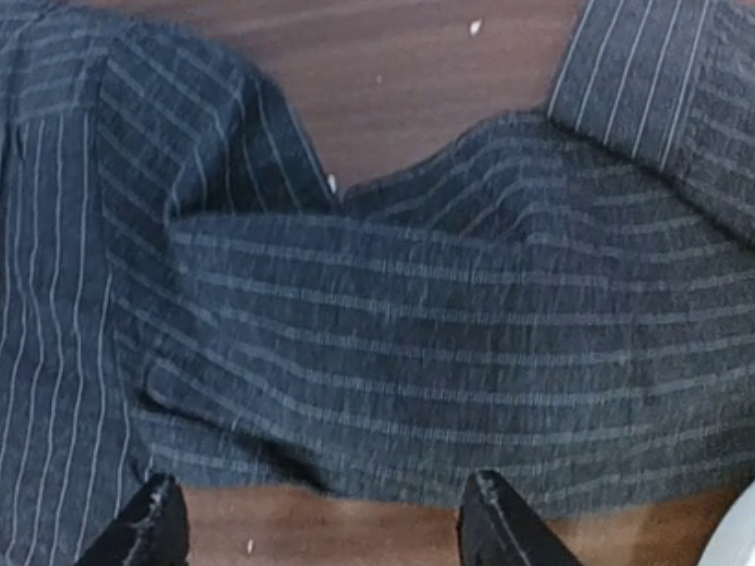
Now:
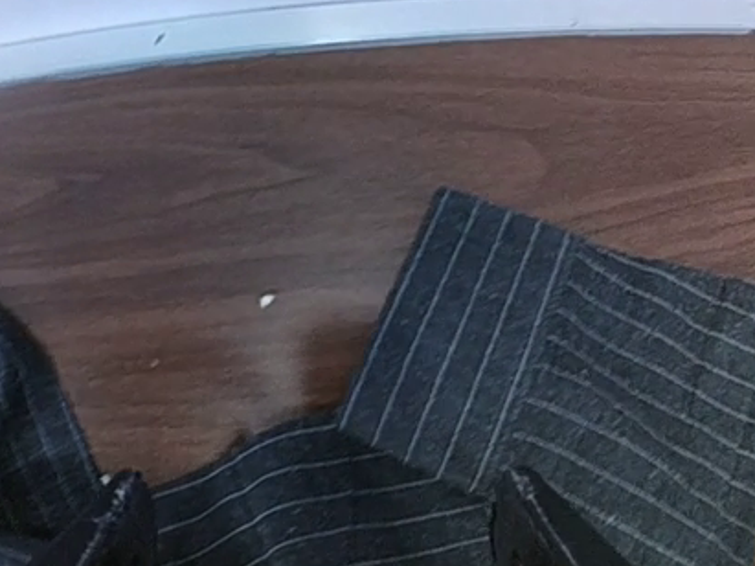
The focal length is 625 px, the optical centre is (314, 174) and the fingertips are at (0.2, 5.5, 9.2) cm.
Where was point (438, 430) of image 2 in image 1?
[630, 109]
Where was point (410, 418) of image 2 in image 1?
[606, 99]
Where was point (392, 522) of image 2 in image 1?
[602, 175]
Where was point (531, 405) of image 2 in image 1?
[703, 91]
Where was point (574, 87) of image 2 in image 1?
out of view
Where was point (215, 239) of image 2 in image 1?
out of view
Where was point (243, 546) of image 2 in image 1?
[474, 203]
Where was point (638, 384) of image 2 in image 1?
out of view
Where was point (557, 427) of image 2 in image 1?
[726, 109]
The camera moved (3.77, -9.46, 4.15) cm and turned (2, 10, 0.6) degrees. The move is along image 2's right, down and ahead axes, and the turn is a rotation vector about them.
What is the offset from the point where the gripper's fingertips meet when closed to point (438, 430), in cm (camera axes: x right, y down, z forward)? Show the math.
Match in image 1: (630, 109)
Lens distortion: too large to triangulate
Depth ≈ 18.0 cm
Right of the camera ≈ 3.9 cm
Down from the camera ≈ 8.0 cm
Offset = (right, down, depth) − fingertips = (3.9, 8.0, 18.0) − (0.2, 5.5, 9.2) = (3.7, 2.5, 8.8) cm
Would closing now pinch that exact spot? no
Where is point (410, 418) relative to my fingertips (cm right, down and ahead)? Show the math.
Match in image 1: (606, 99)
Lens distortion: large, but it has little effect on this depth
With the camera's turn undone = (606, 99) rotated by (-2, -10, -0.6) degrees = (481, 123)
Disparity in y = 123 − 418 = -295 px
Pixels from centre = 123 − 174 = -51 px
Depth = (focal length × move down − pixels from centre × move ahead) ÷ disparity = (625 × (-9.46) − (-51) × 4.15) ÷ (-295) = (-5912.5 − (-211.65)) ÷ (-295) = -5700.85 ÷ (-295) = 19.3 cm
Right of the camera ≈ 3.2 cm
Down from the camera ≈ 8.0 cm
Offset = (right, down, depth) − fingertips = (3.2, 8.0, 19.3) − (0.2, 5.5, 9.2) = (3.0, 2.5, 10.1) cm
Would closing now pinch that exact spot? no
